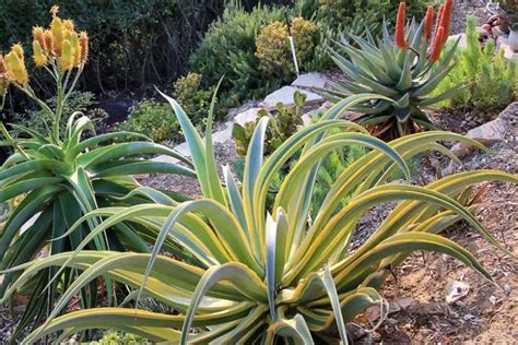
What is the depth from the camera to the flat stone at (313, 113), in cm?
481.6
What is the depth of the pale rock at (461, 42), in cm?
535.2
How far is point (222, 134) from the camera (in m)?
5.23
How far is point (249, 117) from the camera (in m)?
5.47
